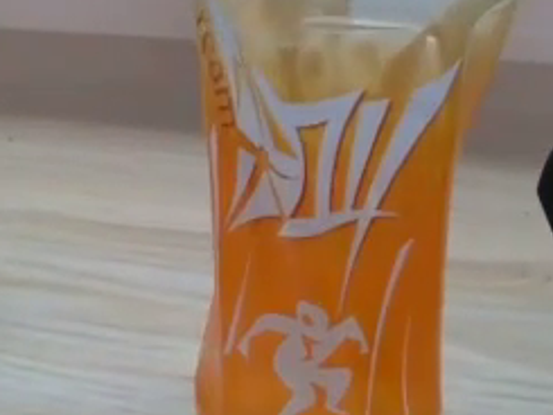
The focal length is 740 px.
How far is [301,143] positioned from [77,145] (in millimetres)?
282

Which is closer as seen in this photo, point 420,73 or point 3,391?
point 420,73

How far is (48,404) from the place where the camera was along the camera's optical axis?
0.827 ft

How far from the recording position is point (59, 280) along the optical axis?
303 millimetres

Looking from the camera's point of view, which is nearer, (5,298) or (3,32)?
(5,298)

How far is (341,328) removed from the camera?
0.161 meters

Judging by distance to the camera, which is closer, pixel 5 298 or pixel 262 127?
pixel 262 127

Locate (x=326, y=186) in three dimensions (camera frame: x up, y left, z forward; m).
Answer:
(0.004, -0.009, 0.140)

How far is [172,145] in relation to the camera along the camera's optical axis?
0.393 meters

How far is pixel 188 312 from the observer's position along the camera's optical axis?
29.1 centimetres

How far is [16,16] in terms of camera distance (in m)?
0.523

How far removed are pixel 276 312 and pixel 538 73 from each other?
1.178 ft

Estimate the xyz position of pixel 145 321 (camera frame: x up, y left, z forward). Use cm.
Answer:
(-4.5, 5.2, 28.7)

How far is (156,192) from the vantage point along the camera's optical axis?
14.05 inches

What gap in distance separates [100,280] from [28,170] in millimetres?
101

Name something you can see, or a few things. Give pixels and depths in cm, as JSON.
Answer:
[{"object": "bottle", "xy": [330, 228], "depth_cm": 14.6}]

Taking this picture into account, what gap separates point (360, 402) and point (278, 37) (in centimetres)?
9.1

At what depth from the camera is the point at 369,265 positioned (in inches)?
6.03
